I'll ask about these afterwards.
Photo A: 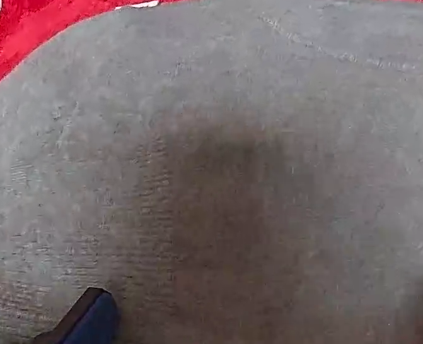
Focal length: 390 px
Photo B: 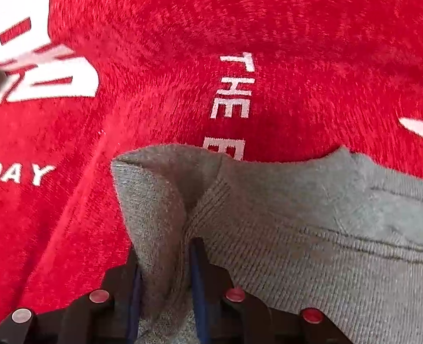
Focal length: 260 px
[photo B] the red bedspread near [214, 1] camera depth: 15.4 centimetres
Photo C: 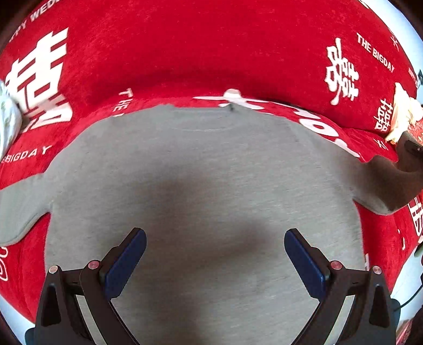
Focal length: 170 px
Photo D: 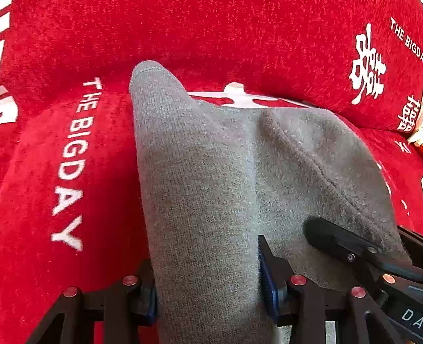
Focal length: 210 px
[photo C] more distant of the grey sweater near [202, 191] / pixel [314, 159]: pixel [314, 159]
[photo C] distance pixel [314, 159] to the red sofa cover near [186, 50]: 30.7 centimetres
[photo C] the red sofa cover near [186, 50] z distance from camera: 25.9 centimetres
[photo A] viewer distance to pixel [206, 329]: 11.5 centimetres
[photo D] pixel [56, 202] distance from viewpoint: 16.6 centimetres
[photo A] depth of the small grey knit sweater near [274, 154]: 15.0 centimetres
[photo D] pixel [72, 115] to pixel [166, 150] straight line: 25.3 centimetres
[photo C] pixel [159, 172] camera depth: 19.0 centimetres
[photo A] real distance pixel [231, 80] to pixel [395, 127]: 7.7 centimetres
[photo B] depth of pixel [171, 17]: 17.1 centimetres
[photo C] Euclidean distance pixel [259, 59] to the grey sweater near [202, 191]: 29.6 centimetres
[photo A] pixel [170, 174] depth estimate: 15.0 centimetres
